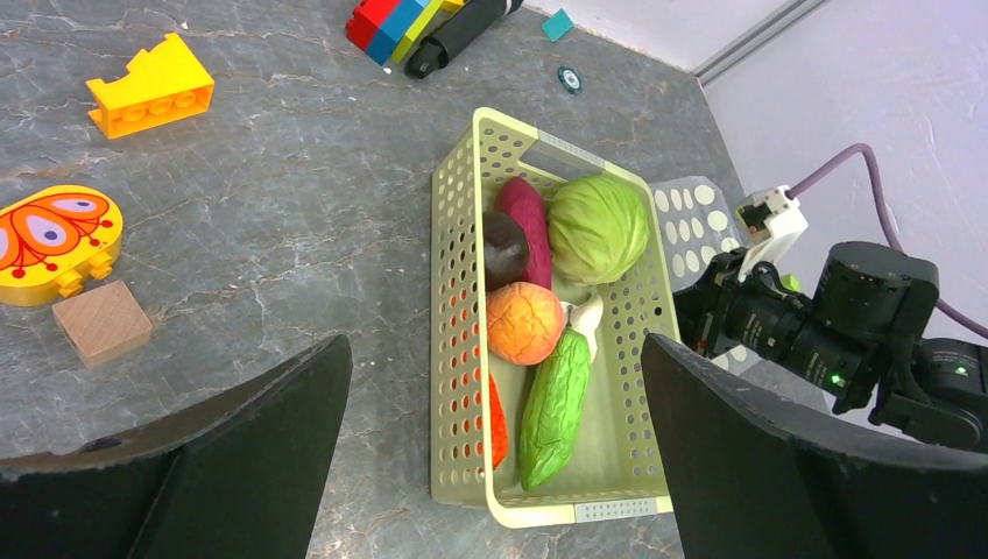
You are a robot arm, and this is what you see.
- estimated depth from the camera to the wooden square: 24.6 centimeters.
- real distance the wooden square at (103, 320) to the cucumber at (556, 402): 28.5 centimeters.
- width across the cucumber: 4.2 centimeters.
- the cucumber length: 12.8 centimeters.
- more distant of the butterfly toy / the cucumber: The cucumber.
